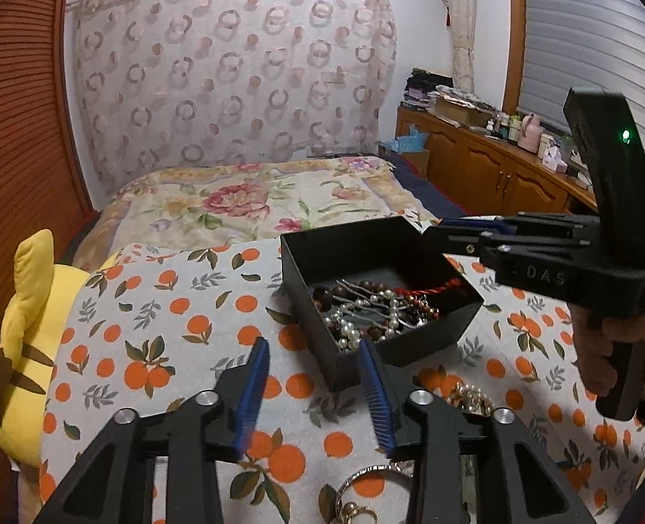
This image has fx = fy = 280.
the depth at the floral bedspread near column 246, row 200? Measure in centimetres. Estimated at 104.2cm.
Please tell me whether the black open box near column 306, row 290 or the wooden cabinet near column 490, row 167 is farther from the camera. It's the wooden cabinet.
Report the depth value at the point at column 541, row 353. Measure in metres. 0.219m.
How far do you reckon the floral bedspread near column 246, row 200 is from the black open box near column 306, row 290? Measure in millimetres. Close to 925mm.
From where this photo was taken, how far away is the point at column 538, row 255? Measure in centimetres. The point at column 538, row 255 sits about 10.4cm away.
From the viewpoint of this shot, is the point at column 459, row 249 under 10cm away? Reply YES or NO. NO
